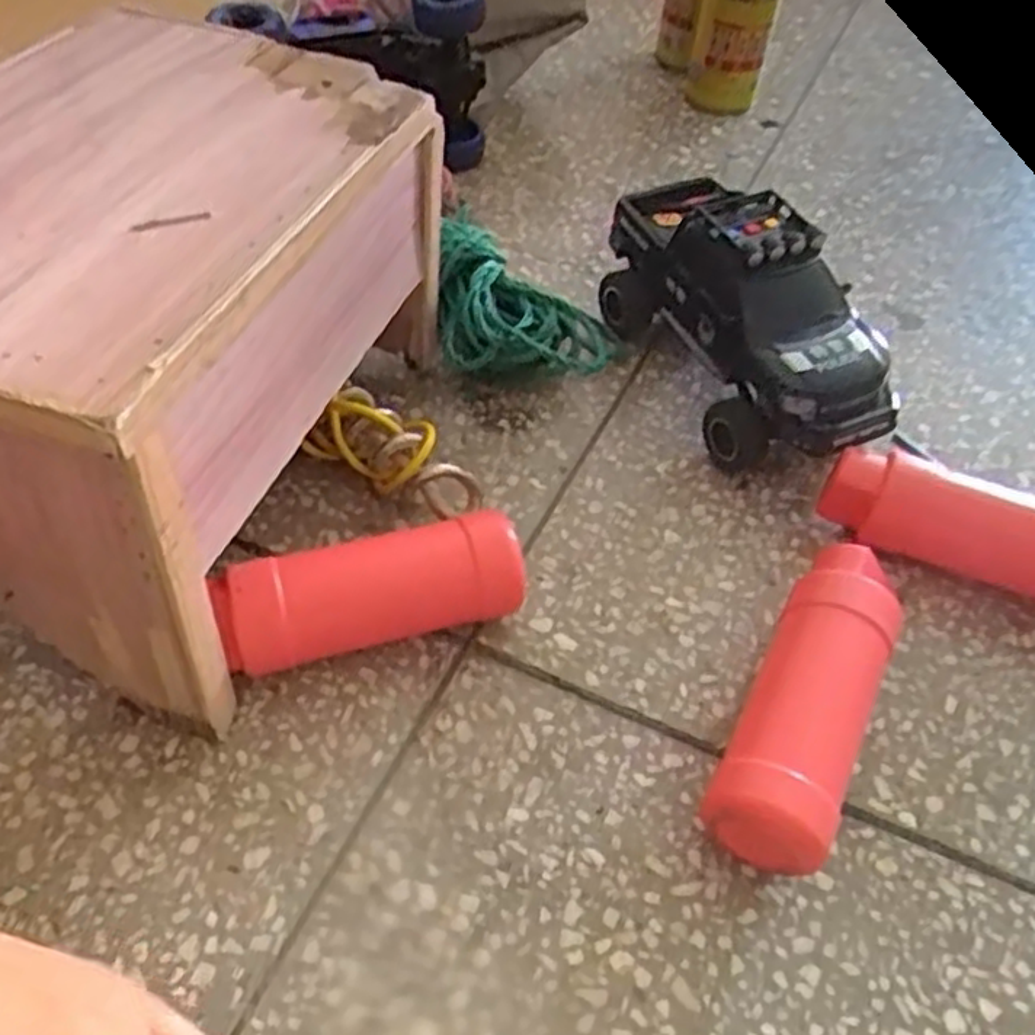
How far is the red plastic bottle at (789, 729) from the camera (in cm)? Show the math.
Edge pixels: (857, 544), (751, 865)
Physical size ≈ 15.8 cm
Apparent size = sqrt((857 - 751)^2 + (865 - 544)^2) = 338 px
Focal length ≈ 920 px
Depth = focal length * physical size / apparent size = 920 * 15.8 / 338 = 43.0 cm
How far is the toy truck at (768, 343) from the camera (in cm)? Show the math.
Edge pixels: (661, 185), (815, 455)
Physical size ≈ 18.9 cm
Apparent size = sqrt((815 - 661)^2 + (455 - 185)^2) = 311 px
Depth = focal length * physical size / apparent size = 920 * 18.9 / 311 = 55.9 cm
